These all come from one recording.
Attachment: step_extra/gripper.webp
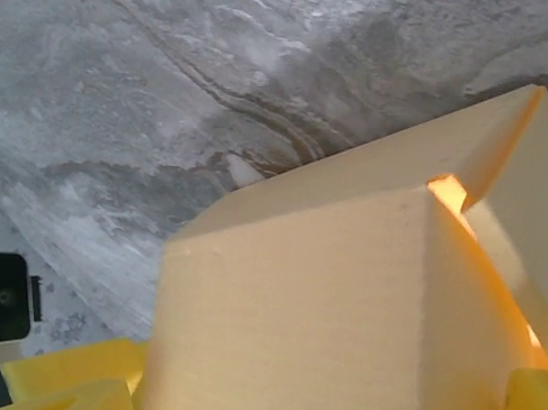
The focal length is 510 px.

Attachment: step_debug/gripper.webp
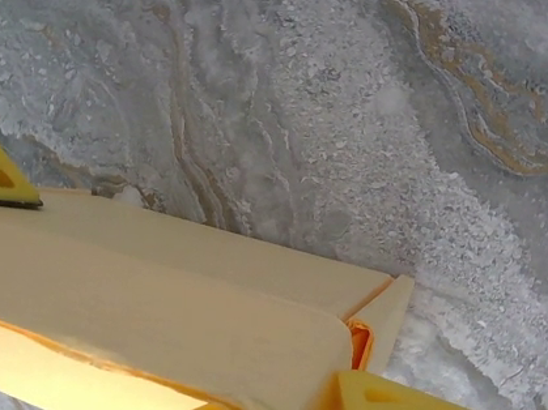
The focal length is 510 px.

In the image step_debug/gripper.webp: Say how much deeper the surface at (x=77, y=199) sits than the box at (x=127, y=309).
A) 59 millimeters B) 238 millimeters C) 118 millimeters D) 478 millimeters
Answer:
C
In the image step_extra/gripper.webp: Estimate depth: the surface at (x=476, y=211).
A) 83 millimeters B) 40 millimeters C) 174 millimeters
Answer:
A
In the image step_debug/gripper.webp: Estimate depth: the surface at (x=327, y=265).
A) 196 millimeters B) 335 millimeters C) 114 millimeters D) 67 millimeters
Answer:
A
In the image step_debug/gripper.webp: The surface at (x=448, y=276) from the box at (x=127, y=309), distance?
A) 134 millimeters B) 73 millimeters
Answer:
A
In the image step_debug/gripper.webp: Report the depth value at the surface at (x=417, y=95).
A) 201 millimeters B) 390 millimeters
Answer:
A
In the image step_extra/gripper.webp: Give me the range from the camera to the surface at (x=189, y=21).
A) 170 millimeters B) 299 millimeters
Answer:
A
